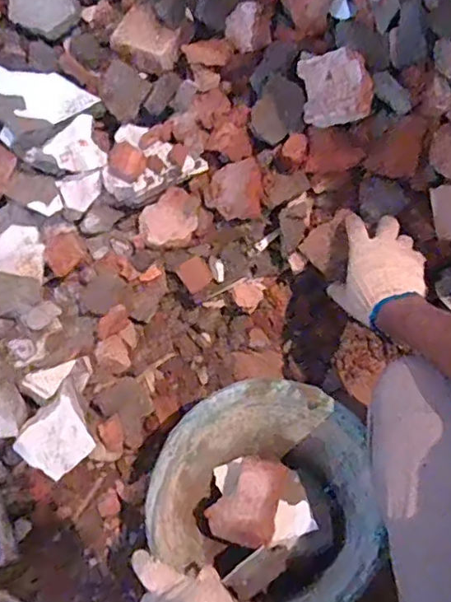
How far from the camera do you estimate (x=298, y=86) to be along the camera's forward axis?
741 mm

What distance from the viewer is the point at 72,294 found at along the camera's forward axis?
813 millimetres

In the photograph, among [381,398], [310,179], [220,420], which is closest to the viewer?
[381,398]

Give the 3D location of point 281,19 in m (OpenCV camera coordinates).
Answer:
(0.078, -0.390, 0.770)

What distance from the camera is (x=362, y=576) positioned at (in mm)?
584

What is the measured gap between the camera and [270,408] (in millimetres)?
718

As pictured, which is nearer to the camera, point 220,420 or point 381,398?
point 381,398

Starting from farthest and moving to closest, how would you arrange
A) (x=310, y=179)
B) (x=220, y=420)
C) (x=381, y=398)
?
(x=310, y=179), (x=220, y=420), (x=381, y=398)

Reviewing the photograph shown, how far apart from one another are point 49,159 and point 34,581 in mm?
551

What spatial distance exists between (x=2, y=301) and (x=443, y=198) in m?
0.598

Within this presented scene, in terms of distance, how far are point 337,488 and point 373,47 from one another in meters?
0.595

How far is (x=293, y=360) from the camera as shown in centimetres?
85.9

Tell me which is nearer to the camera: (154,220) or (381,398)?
(381,398)

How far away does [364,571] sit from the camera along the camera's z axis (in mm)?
585

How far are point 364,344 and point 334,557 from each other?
0.316 m

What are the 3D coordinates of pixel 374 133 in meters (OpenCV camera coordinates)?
(0.202, -0.226, 0.752)

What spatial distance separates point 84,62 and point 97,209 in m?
0.216

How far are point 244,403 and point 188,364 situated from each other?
0.180 m

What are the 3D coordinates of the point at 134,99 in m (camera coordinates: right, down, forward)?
(-0.129, -0.286, 0.799)

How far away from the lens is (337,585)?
607mm

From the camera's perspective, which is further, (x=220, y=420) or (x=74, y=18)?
(x=74, y=18)

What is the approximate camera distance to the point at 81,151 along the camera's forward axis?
0.771 metres

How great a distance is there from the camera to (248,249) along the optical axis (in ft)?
2.733
